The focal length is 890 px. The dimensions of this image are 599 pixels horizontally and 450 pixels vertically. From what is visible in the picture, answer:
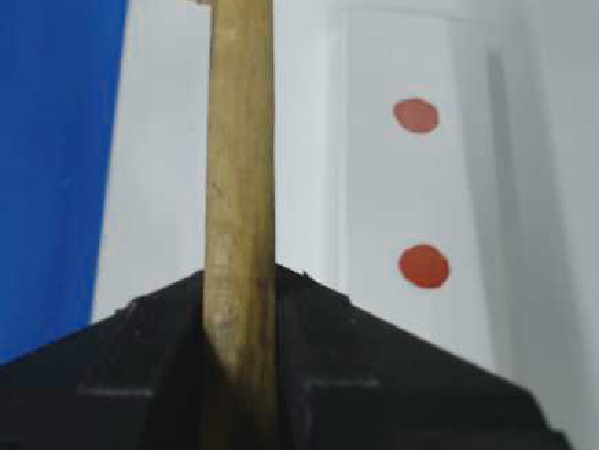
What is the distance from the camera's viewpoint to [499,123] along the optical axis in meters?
0.354

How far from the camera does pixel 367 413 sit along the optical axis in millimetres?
79

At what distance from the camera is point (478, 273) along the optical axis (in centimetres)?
30.6

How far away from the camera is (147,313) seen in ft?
0.341

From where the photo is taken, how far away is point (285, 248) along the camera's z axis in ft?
1.042

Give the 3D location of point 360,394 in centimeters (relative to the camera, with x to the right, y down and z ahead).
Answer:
(0.6, 1.5, 8.2)

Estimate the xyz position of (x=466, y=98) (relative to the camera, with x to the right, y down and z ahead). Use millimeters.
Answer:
(62, -47, 338)

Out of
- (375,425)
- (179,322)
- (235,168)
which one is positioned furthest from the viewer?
(235,168)

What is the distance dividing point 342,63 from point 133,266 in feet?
0.362

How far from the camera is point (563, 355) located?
314 millimetres

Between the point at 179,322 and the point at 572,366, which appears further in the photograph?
the point at 572,366

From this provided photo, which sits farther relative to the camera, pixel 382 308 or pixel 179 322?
pixel 382 308

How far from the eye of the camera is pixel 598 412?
1.008 feet

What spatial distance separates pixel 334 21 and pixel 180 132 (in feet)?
0.271

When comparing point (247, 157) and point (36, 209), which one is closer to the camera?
point (247, 157)

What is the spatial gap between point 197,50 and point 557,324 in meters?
0.169

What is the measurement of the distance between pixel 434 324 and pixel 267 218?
7.14 inches

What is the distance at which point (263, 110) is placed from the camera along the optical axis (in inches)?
5.06

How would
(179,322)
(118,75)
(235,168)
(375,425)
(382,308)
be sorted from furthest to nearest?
1. (118,75)
2. (382,308)
3. (235,168)
4. (179,322)
5. (375,425)

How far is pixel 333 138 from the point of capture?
1.092 feet

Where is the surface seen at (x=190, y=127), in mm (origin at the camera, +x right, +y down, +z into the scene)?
(-41, -37, 334)

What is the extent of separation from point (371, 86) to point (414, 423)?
0.267 m

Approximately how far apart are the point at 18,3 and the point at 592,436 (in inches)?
10.55
